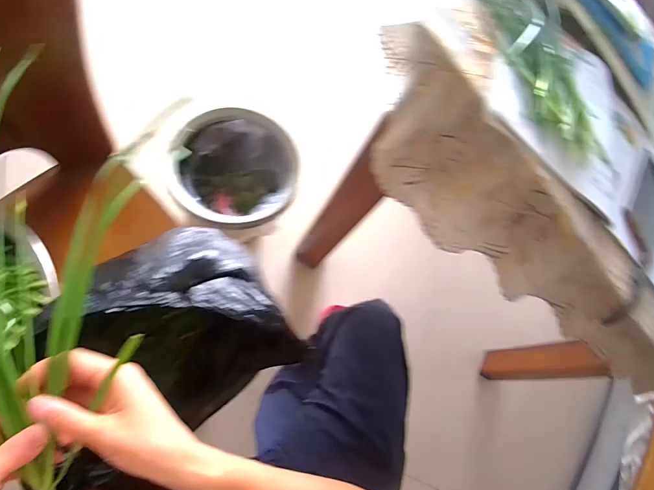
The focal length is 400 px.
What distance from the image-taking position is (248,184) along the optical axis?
0.91m

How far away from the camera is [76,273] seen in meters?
0.21

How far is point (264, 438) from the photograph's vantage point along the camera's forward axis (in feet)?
1.72

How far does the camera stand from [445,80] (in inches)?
14.25

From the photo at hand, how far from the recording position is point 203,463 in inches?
8.38

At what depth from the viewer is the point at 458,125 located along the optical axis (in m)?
0.38

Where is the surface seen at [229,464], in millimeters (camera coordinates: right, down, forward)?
(-57, 144, 228)

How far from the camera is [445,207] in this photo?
0.46 metres

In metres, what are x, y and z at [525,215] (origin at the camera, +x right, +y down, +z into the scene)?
(0.206, -0.031, 0.373)

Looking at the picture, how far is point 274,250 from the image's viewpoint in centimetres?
100.4

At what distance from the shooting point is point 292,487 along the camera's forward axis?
260mm

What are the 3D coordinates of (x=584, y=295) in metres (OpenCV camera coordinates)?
(0.287, 0.048, 0.367)

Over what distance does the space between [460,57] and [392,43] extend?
7.7cm
